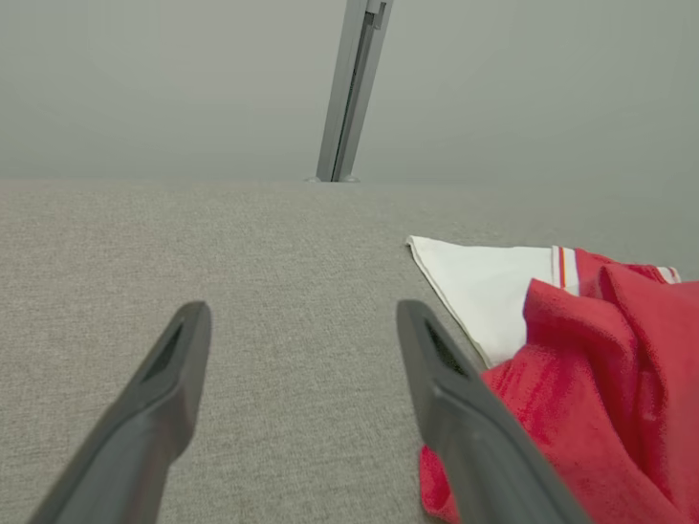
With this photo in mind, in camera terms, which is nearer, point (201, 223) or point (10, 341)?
point (10, 341)

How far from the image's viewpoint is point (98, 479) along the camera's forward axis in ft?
0.20

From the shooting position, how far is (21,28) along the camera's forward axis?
20.24 inches

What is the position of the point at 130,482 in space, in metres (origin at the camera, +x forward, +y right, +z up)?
(0.062, -0.030, -0.031)

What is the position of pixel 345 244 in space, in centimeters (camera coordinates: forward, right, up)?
(34.9, -0.3, 1.4)

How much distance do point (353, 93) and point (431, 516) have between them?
0.64 metres

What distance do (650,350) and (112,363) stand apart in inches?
9.25

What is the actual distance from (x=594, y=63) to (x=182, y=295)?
82.4cm

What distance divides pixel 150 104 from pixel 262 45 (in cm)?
16.8

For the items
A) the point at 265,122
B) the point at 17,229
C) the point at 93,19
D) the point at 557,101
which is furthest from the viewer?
the point at 557,101

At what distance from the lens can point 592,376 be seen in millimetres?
204

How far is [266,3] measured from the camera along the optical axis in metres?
0.60

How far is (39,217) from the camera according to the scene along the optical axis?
314mm

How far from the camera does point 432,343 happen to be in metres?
0.09

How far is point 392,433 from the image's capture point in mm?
216

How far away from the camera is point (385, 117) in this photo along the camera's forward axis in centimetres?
75.7

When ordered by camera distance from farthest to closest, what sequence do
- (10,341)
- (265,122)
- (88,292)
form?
1. (265,122)
2. (88,292)
3. (10,341)

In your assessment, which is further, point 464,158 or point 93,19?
point 464,158

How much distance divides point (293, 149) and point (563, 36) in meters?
0.47

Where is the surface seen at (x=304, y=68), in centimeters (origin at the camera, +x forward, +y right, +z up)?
(66.1, -6.3, 27.1)

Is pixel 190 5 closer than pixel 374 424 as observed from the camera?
No

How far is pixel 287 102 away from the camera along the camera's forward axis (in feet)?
2.23

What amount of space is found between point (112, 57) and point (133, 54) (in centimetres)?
2.6
